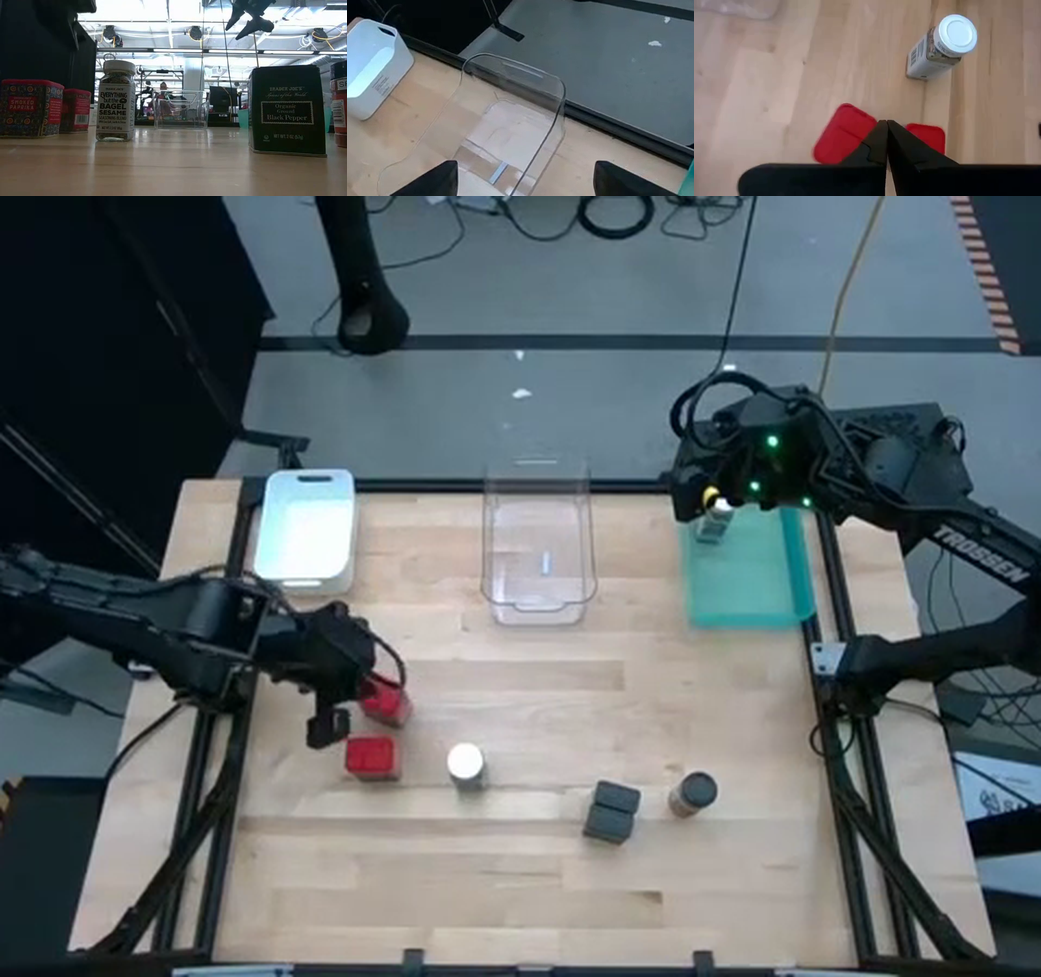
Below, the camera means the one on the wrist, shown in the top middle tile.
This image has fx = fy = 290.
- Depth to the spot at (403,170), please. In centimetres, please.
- 48.5cm
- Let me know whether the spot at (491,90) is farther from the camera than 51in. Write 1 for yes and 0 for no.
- 0
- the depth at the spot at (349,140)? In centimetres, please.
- 55.3cm
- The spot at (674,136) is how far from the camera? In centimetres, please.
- 124.4cm
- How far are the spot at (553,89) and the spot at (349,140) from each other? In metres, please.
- 0.436m
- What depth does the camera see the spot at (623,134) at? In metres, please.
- 0.414m
